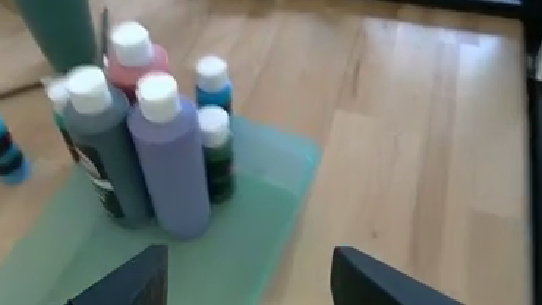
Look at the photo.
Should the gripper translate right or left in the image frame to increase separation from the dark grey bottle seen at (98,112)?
right
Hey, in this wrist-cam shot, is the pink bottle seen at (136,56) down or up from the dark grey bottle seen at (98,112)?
up
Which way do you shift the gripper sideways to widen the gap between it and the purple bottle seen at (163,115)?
right
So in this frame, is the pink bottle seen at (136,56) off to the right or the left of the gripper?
left
